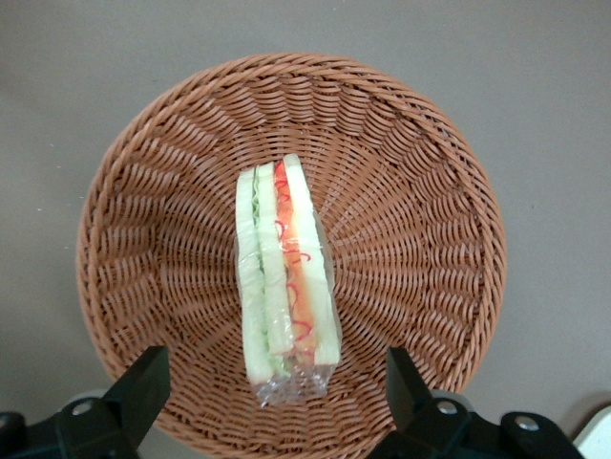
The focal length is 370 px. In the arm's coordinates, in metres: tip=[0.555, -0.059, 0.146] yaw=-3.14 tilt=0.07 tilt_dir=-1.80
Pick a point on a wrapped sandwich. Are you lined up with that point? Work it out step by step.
Wrapped sandwich: at (285, 283)
Spot straight below the gripper: (282, 335)
Error right in the image ≈ 0.001 m
Error up in the image ≈ 0.022 m
Image right, in the arm's axes = (cos(yaw), sin(yaw)) = (cos(-3.14), sin(-3.14)) = (-1.000, -0.002)
Image up, in the arm's axes = (-sin(yaw), cos(yaw)) = (0.002, -1.000)
Move = error right · image right + error up · image up = 0.001 · (-1.000, -0.002) + 0.022 · (0.002, -1.000) = (-0.001, -0.022) m
New position = tip + move = (0.555, -0.059) + (-0.001, -0.022) = (0.554, -0.081) m
Distance to move = √((-0.001)² + (-0.022)²) = 0.022 m
Lined up (within 0.02 m)? 0.022 ≥ 0.02, so no
